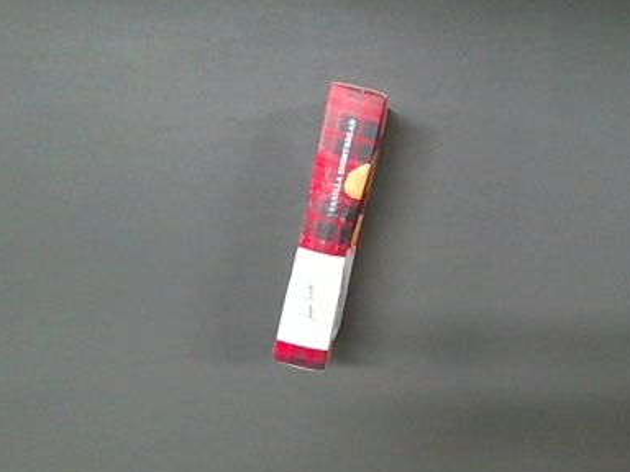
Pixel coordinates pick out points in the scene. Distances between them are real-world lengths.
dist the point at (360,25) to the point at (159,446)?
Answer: 407 millimetres
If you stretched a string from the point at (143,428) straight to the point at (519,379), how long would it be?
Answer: 342 millimetres
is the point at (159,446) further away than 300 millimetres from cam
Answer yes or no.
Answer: yes
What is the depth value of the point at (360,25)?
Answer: 529 millimetres
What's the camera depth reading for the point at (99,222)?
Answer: 568 millimetres
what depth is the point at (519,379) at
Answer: 543 millimetres
